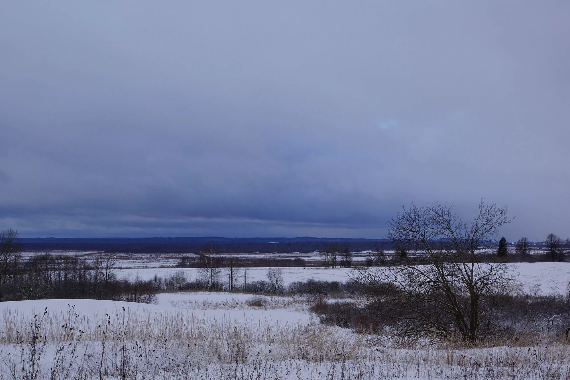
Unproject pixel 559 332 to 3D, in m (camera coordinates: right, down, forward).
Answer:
(15.20, 7.89, 18.52)

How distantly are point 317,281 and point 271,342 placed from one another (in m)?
48.1

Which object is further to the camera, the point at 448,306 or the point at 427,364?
the point at 448,306

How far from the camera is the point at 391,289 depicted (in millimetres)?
15164

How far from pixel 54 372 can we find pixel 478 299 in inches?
607

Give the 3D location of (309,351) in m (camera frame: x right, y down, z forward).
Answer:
(0.62, 4.17, 8.66)

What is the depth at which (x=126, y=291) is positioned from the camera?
40656 mm

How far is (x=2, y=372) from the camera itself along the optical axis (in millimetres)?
6270

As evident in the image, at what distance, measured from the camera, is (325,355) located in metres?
8.35

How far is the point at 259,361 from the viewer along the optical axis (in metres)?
7.29

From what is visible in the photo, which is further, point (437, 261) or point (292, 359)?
point (437, 261)

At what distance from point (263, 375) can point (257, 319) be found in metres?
11.5

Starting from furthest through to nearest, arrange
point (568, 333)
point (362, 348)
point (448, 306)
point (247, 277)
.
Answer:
point (247, 277)
point (448, 306)
point (568, 333)
point (362, 348)

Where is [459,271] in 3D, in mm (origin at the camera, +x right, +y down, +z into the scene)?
(7526, 3502, 14438)

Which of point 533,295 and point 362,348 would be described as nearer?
point 362,348

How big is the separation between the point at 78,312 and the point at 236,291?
39688 mm

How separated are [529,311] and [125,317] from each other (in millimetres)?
28523

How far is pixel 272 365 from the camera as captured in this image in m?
7.44

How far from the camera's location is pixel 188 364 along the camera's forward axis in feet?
25.5

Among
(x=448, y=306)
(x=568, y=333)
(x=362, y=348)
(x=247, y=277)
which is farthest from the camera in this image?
(x=247, y=277)

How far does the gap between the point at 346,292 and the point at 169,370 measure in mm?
42224

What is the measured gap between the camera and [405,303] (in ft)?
49.3

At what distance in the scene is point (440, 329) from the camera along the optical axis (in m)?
14.6
